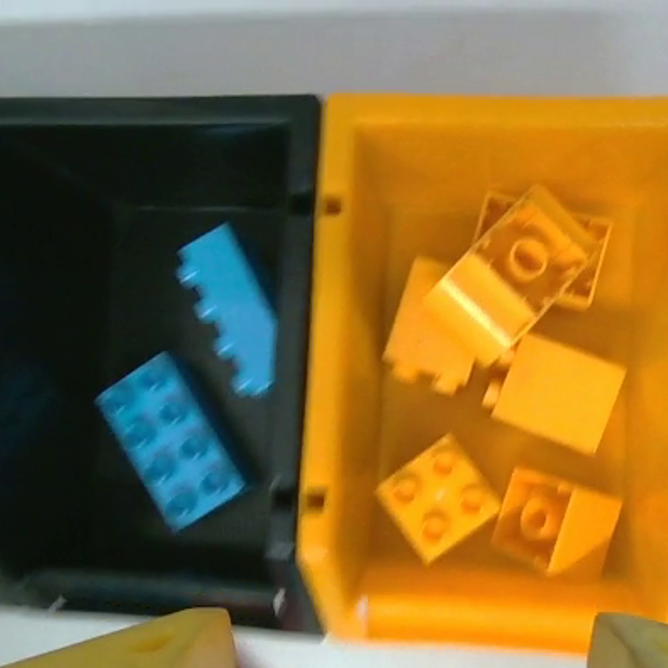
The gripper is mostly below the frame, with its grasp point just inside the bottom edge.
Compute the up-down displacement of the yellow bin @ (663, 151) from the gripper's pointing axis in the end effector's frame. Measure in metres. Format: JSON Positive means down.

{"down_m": -0.050}

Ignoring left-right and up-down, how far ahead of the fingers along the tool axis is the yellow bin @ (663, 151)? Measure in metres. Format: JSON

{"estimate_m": 0.153}

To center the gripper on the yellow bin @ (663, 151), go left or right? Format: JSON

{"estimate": "right"}

